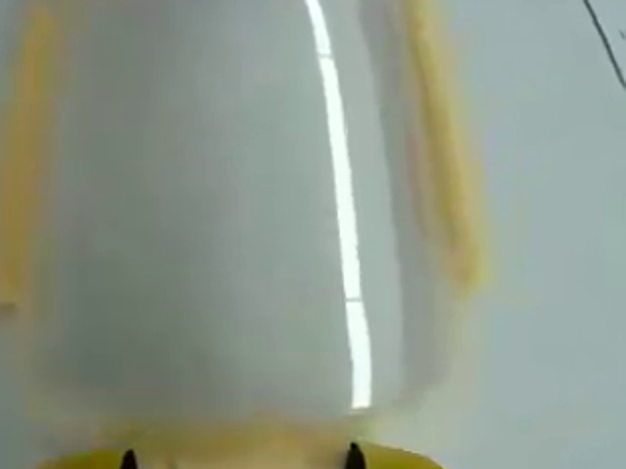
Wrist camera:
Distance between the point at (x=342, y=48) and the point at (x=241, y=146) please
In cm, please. Approximately 5.7 cm
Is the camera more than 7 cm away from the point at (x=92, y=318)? Yes
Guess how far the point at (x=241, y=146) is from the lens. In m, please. Approximately 0.135 m
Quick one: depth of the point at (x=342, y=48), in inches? Approximately 5.9 in
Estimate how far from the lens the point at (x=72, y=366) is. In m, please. Approximately 0.112 m
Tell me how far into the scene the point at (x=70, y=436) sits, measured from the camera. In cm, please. Approximately 10.7 cm
